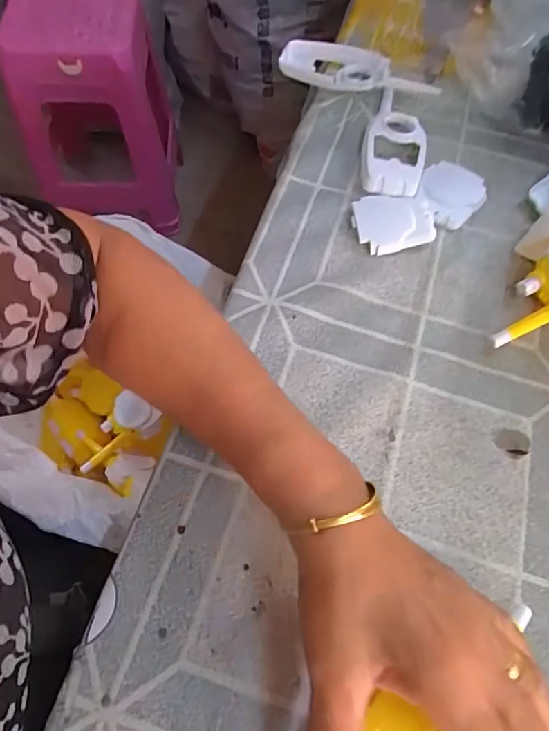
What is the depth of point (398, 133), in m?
0.408
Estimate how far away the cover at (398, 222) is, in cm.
38.4
